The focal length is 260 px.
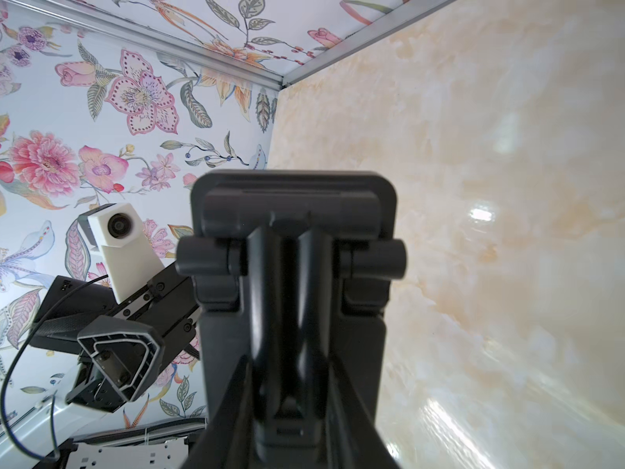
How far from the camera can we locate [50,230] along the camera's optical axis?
562 millimetres

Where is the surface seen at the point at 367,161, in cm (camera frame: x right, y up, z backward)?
(6.4, 8.1, -31.4)

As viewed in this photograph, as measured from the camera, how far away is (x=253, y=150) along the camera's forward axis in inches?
28.09

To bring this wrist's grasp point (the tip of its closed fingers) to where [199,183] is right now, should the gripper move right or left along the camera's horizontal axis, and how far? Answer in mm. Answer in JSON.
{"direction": "left", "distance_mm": 28}

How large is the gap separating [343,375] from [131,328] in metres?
0.166

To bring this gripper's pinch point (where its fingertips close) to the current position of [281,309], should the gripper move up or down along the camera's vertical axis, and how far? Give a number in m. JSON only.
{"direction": "up", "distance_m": 0.027}

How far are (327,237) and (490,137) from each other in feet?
0.619

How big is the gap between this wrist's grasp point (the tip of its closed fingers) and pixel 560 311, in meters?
0.159

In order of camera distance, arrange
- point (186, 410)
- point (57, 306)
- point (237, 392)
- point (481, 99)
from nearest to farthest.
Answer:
point (237, 392) < point (481, 99) < point (57, 306) < point (186, 410)

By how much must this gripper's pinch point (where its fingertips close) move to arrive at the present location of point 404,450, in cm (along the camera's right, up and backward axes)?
(8.6, -12.9, -14.6)

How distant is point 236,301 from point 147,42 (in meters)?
0.699

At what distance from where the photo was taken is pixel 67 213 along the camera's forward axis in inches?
22.38

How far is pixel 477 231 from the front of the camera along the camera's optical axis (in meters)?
0.201

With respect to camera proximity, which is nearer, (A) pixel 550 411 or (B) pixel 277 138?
(A) pixel 550 411

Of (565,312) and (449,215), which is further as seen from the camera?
(449,215)

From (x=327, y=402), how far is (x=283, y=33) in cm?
51.9

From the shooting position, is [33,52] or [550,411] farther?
[33,52]

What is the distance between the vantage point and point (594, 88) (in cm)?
15.3

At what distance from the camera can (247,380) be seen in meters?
0.076

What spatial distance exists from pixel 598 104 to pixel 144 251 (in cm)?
32.8

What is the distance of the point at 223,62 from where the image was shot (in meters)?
0.596

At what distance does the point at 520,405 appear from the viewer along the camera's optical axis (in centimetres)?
17.4

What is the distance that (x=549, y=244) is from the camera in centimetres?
16.6

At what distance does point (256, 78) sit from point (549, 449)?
0.724 metres

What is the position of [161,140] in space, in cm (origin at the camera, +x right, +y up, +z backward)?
(-37.5, 21.8, -61.4)

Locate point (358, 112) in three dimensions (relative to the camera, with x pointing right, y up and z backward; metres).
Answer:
(0.058, 0.146, -0.336)

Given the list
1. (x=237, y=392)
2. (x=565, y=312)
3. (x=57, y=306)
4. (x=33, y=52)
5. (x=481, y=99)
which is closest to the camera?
(x=237, y=392)
